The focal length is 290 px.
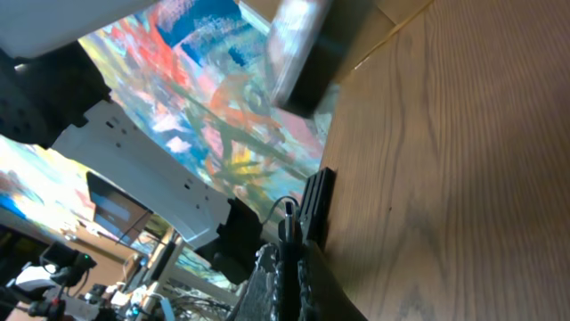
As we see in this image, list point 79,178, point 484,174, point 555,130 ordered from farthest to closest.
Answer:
point 79,178 → point 484,174 → point 555,130

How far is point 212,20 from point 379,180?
2.134 feet

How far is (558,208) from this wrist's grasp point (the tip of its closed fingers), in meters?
0.24

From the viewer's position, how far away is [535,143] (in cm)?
25.9

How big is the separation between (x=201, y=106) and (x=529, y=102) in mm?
960

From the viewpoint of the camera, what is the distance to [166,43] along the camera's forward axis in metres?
0.89

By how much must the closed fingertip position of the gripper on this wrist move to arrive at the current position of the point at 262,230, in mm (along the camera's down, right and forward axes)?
(66, -28, 314)

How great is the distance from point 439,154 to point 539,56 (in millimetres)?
141

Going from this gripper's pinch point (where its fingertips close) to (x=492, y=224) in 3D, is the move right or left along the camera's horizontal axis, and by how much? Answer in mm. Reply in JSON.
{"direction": "right", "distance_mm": 186}

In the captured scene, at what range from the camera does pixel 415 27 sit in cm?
59.9

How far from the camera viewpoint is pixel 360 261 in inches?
14.29

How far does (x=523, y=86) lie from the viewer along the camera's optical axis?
11.92 inches

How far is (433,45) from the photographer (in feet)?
1.63

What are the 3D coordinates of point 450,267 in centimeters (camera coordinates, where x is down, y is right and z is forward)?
(9.9, 15.4, 26.3)

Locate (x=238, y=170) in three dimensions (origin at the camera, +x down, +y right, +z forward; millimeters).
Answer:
(52, -199, 1308)

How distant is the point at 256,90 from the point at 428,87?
595 mm

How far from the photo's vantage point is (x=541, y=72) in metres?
0.29

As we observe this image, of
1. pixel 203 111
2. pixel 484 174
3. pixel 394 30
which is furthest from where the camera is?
pixel 203 111

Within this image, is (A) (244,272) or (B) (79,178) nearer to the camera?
(A) (244,272)

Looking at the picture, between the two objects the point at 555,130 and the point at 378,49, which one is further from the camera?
the point at 378,49

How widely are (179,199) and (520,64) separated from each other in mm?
414

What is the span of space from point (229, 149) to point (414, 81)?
0.86 metres

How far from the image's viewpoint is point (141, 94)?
109.7cm

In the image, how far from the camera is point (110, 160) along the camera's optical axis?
0.29 m

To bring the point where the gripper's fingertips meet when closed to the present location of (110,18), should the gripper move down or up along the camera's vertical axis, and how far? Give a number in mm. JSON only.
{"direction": "up", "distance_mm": 139}

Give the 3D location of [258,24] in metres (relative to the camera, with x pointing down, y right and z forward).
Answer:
(-0.356, -0.062, 0.763)
